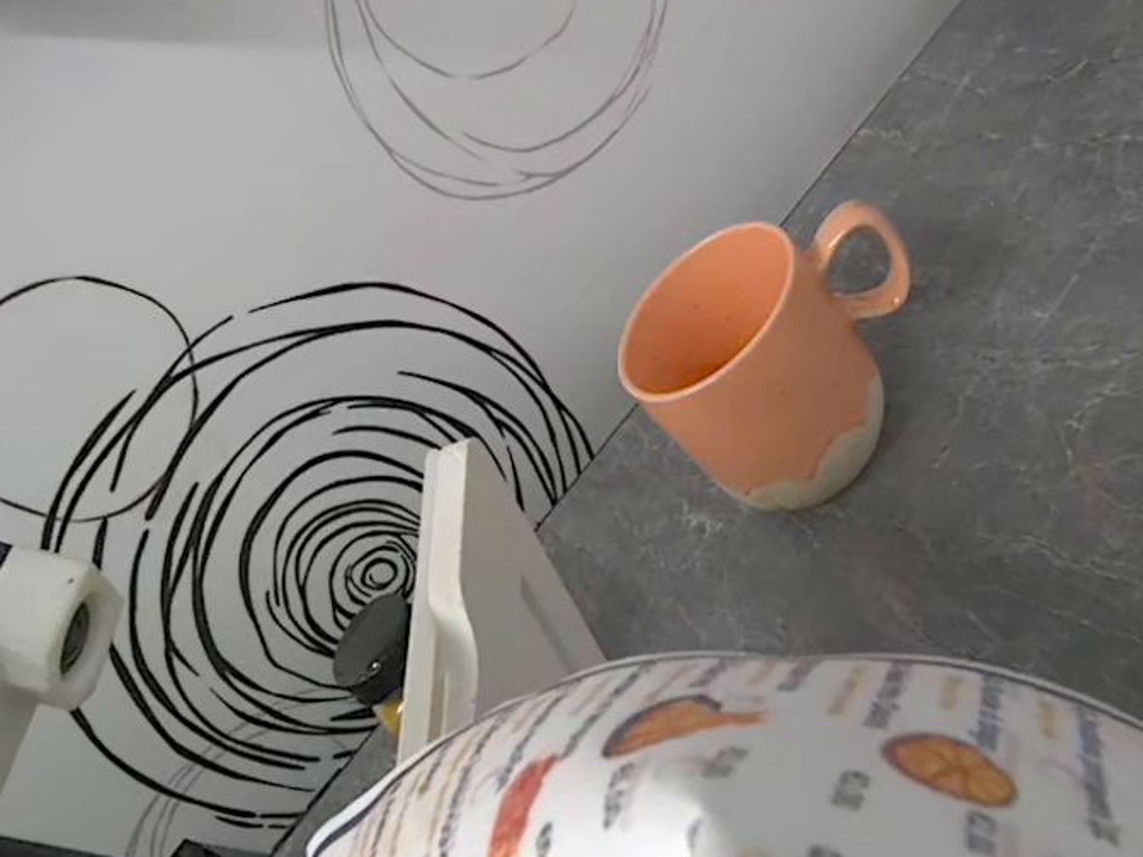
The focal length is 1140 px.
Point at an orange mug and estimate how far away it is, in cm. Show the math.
Location: (754, 378)
Opposite edges: (696, 245), (880, 429)
Apparent span = √((880 − 696)² + (429 − 245)²) = 260 px
Real span ≈ 11.2 cm
Distance from the camera = focal length × real span / apparent span = 1140 × 11.2 / 260 = 49.1 cm
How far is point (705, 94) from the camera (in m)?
0.68
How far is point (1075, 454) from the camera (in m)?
0.44
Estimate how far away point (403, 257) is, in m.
0.62
